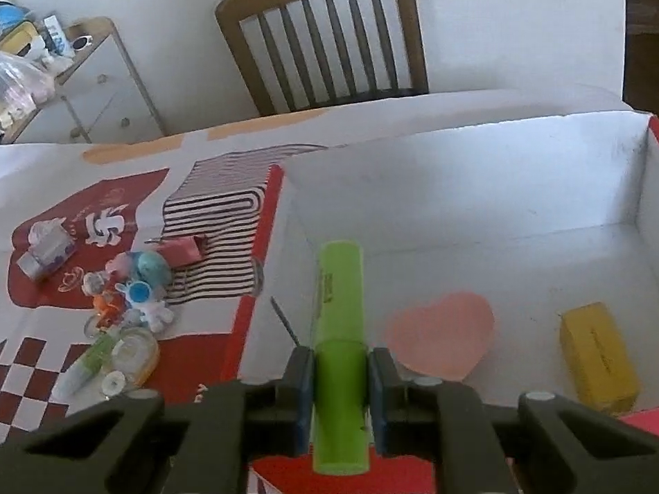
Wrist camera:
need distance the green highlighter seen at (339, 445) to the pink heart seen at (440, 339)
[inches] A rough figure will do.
9 inches
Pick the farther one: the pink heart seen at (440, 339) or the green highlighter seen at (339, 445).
the pink heart
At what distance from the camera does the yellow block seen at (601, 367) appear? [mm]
270 millimeters
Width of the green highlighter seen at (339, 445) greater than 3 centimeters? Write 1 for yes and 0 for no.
0
